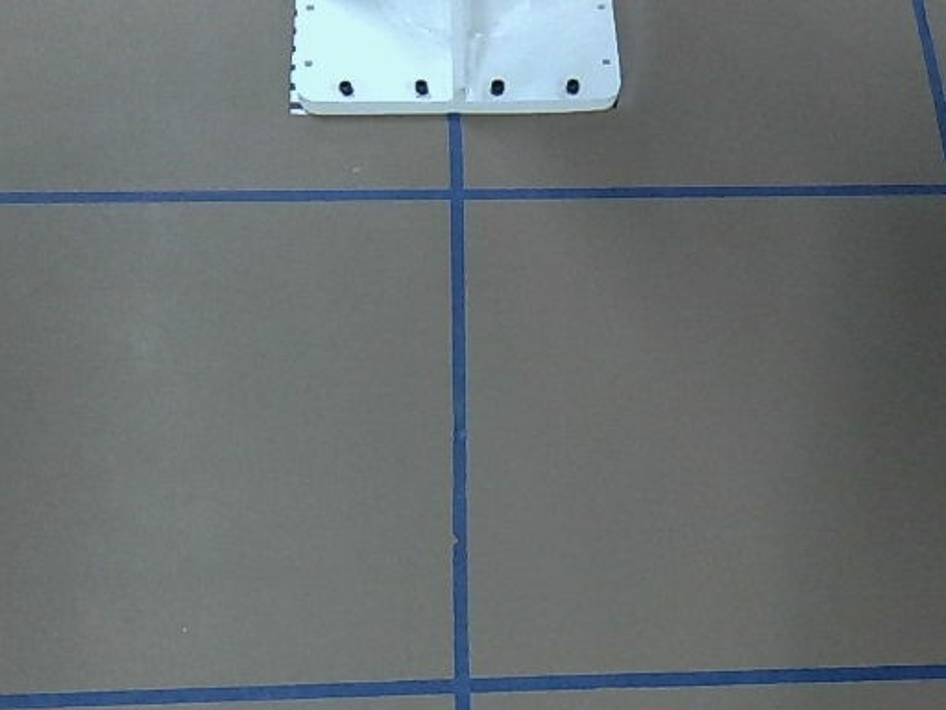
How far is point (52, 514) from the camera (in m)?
0.871
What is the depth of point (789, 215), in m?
1.006
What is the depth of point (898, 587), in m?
0.880
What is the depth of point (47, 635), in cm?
83.6
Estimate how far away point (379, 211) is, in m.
0.984
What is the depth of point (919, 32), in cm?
108.6
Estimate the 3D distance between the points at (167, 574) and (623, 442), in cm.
32.7
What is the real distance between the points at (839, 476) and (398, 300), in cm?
35.1
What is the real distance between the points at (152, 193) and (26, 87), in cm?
15.3
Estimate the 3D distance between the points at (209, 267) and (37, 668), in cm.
32.7
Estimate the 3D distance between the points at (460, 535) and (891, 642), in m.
0.301
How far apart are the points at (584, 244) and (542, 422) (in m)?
0.160
